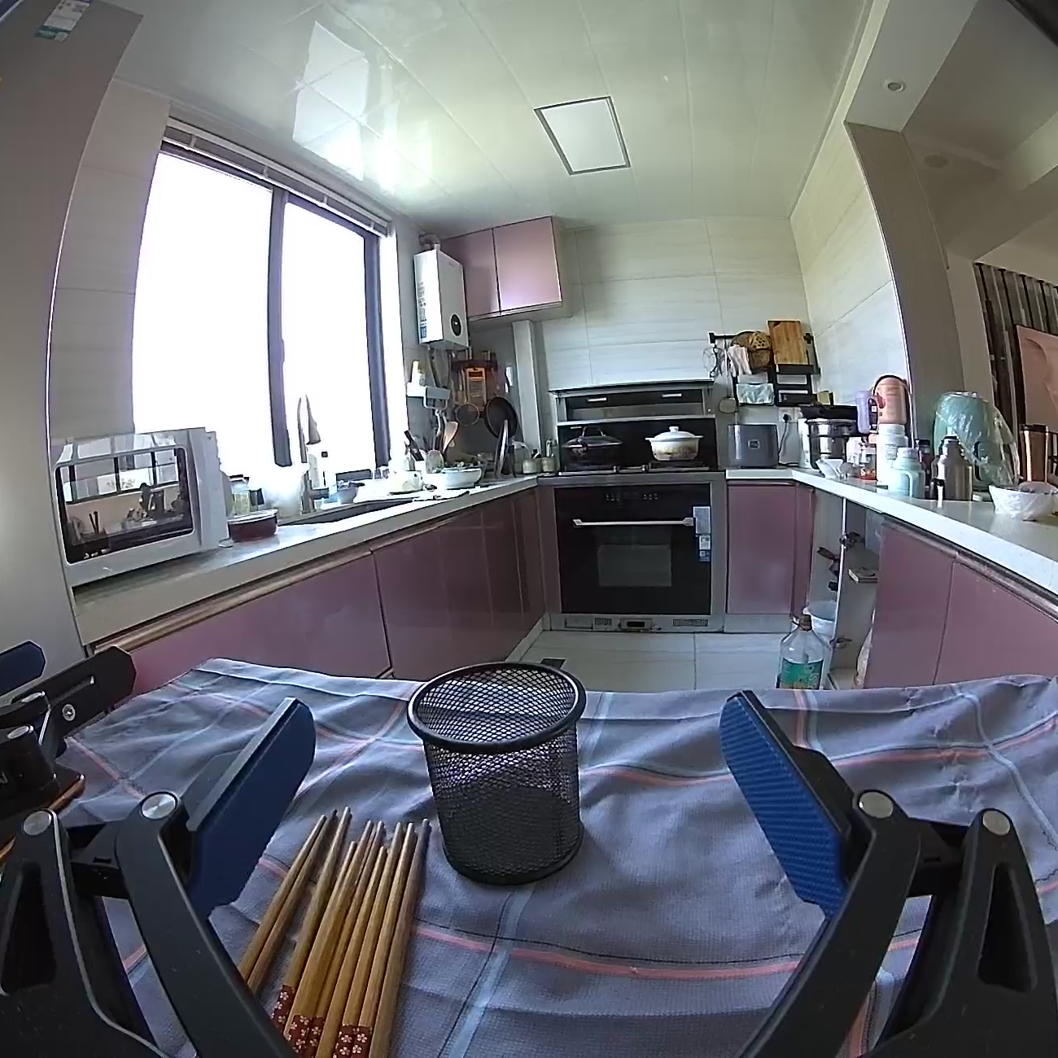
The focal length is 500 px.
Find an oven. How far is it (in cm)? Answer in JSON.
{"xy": [636, 541], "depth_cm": 238.5}
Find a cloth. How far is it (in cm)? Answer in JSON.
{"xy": [663, 942], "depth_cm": 17.6}
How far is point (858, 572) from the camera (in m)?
1.392
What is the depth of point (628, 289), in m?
2.591
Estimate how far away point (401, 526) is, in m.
1.293
